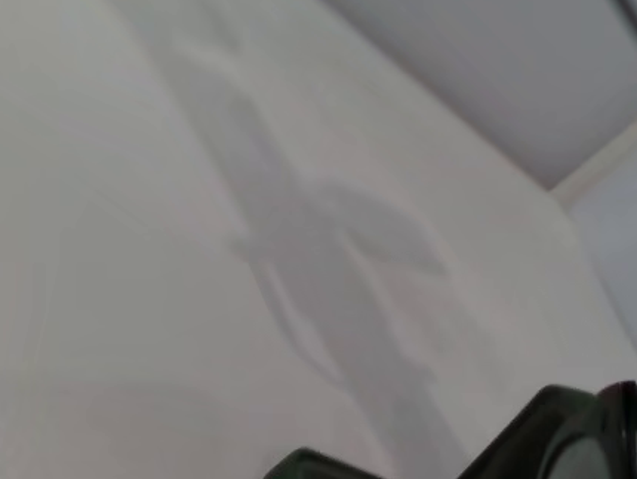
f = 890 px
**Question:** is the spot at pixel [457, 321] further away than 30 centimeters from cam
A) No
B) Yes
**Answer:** B

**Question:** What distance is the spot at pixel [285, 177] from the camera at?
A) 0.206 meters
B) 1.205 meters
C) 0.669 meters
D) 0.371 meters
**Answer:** D

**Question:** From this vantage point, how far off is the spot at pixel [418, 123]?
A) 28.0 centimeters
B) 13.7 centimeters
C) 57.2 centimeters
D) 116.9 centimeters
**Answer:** C

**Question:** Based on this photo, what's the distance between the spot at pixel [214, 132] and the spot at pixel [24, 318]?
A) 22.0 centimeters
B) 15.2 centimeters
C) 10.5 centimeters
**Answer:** B

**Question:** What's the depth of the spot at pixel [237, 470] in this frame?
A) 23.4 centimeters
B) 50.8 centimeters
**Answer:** A

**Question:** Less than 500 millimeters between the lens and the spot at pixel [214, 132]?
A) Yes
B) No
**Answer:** A

